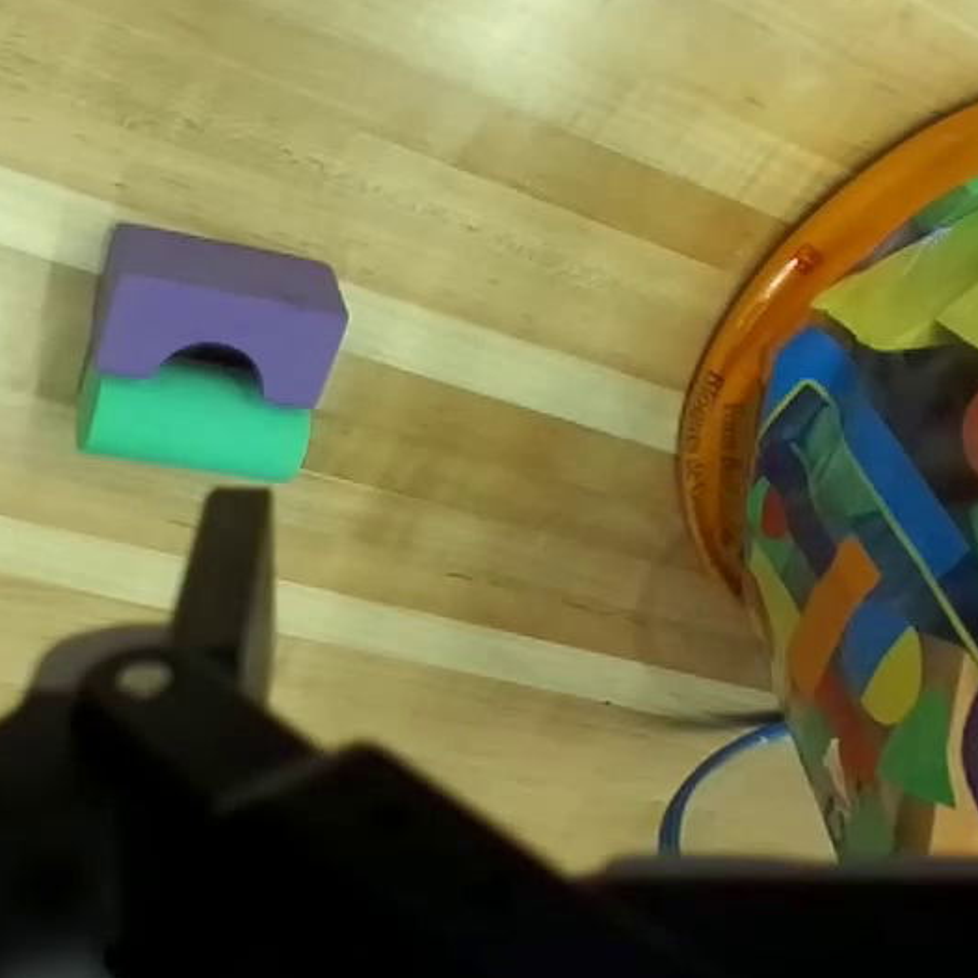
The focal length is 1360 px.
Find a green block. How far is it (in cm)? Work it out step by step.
Location: (194, 428)
Opposite edges: (80, 397), (309, 435)
Span in pixels = √((309 - 80)² + (435 - 397)²) = 232 px
Physical span ≈ 7.7 cm
Distance from the camera = focal length · physical span / span in pixels = 1360 · 7.7 / 232 = 45.1 cm
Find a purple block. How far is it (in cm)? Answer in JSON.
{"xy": [222, 303], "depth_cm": 42.8}
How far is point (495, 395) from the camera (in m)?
0.51
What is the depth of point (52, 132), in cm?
42.1
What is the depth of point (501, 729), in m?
0.62
